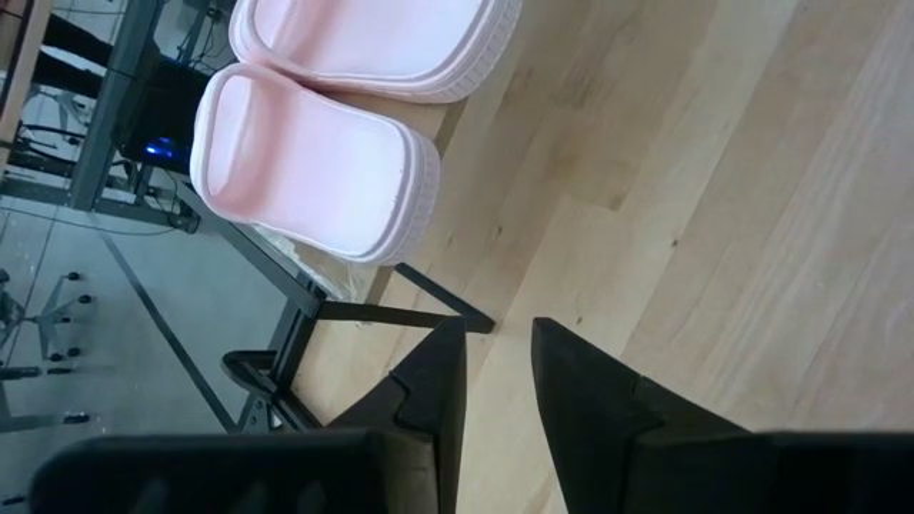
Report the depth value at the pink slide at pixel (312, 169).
26.7 cm
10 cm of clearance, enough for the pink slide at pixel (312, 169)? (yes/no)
yes
